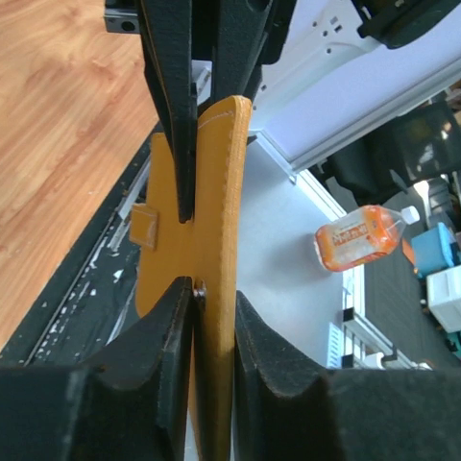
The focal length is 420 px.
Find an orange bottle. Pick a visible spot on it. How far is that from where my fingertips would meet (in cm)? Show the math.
Where the fingertips would meet: pixel (208, 286), depth ~ 14.9 cm
Orange bottle: pixel (359, 237), depth ~ 80.1 cm
Forward = object depth - fingertip depth = 80.1 - 14.9 = 65.2 cm
Right of the fingertips ~ 29.0 cm
Down from the fingertips ~ -1.3 cm
Total distance = sqrt(forward**2 + right**2 + down**2) = sqrt(65.2**2 + 29.0**2 + (-1.3)**2) = 71.4 cm
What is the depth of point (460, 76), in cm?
73.3
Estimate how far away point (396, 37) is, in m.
0.417
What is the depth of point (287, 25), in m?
0.173
